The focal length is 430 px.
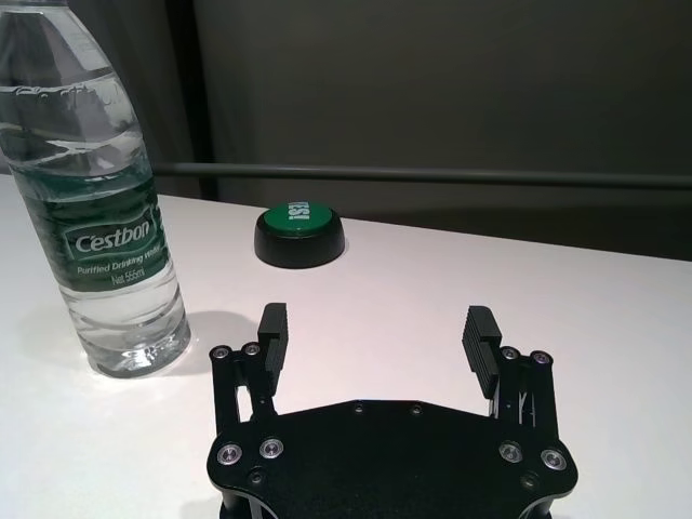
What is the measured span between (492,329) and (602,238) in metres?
0.890

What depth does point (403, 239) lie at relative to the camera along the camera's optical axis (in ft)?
1.430

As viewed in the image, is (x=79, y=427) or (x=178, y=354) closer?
(x=79, y=427)

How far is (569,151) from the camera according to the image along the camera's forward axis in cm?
83.8

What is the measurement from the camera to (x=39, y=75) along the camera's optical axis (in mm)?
185

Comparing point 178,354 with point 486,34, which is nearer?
point 178,354

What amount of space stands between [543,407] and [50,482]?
0.229 metres

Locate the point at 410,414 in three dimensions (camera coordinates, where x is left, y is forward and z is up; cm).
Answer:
(-1.6, 11.2, -4.0)

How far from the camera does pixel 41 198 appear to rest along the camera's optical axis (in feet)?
0.667

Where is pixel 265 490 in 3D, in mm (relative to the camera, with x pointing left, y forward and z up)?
(19, 95, -51)

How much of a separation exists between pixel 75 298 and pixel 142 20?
0.703 metres

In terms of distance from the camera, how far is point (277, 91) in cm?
84.8

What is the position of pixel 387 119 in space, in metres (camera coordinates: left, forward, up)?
(-0.078, 0.849, 0.288)

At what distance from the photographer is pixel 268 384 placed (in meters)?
0.138

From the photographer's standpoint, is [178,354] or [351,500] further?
[178,354]

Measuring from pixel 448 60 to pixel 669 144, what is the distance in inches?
17.79

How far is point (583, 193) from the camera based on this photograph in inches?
33.69

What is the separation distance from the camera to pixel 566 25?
0.732 m

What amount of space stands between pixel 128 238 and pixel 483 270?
290 mm

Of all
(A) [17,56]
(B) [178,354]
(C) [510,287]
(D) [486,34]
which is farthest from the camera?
(D) [486,34]

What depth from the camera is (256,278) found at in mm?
371

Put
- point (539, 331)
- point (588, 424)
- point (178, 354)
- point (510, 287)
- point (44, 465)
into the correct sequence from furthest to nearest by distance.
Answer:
1. point (510, 287)
2. point (539, 331)
3. point (178, 354)
4. point (588, 424)
5. point (44, 465)

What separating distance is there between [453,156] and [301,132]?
0.319 meters
